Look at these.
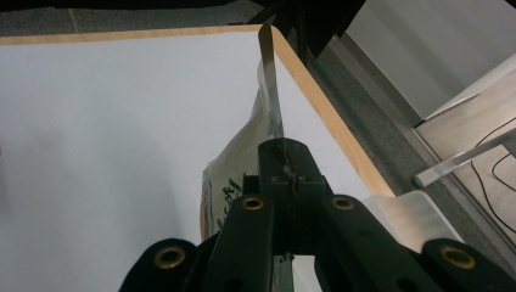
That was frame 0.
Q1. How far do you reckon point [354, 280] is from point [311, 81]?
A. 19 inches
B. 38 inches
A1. A

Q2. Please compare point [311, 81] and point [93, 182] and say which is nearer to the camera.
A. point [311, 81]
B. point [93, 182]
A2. B

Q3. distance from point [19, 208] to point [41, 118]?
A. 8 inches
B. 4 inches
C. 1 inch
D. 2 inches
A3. B

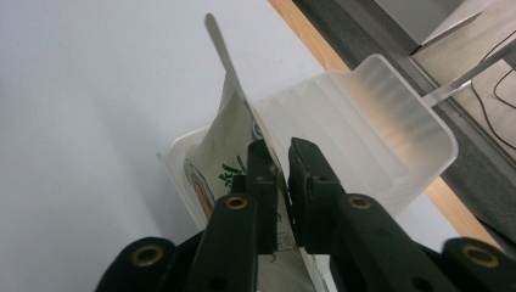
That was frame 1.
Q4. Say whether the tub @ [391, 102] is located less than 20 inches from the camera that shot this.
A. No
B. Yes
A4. B

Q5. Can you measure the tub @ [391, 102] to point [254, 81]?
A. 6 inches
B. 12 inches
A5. A

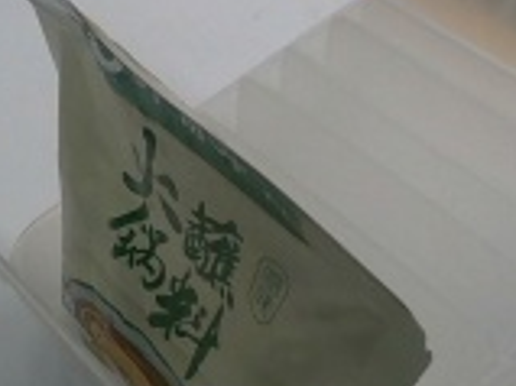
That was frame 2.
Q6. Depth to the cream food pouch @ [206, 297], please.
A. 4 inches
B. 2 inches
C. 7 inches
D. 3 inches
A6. C

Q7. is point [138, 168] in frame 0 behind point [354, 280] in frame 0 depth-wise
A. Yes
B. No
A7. A

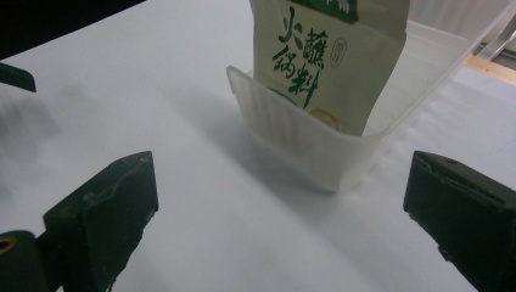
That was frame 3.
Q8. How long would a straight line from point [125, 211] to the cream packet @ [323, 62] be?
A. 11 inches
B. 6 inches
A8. B

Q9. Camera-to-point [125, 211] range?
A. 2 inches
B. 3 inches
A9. B

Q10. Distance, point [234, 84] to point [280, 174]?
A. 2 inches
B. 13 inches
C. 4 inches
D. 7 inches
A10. C

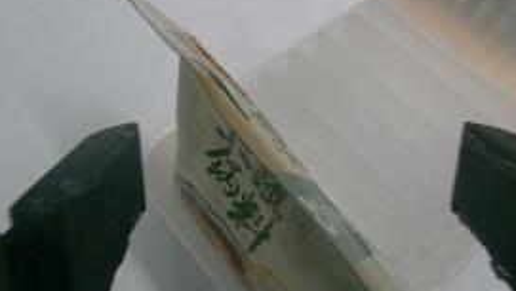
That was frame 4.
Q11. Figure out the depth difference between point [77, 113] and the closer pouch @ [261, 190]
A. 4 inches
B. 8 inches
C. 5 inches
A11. C

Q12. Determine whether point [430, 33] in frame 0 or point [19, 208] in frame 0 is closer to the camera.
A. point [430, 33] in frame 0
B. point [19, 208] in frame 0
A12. B

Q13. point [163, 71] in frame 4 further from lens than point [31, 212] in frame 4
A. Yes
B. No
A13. A

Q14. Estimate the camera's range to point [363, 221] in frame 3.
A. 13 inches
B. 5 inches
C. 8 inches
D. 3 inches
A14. C

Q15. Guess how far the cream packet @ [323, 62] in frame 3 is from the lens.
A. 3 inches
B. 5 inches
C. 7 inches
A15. C

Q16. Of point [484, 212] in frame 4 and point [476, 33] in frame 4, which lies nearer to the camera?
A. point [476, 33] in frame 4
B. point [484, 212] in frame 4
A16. B

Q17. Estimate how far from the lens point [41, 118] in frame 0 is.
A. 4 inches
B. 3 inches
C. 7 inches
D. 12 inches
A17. D

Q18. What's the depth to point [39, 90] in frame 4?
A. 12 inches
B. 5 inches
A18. A

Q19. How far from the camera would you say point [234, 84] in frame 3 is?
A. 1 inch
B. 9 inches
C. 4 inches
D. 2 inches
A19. B

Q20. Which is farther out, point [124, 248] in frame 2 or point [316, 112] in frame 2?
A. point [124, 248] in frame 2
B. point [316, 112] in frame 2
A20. B

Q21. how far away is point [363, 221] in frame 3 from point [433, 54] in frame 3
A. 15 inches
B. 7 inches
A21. B

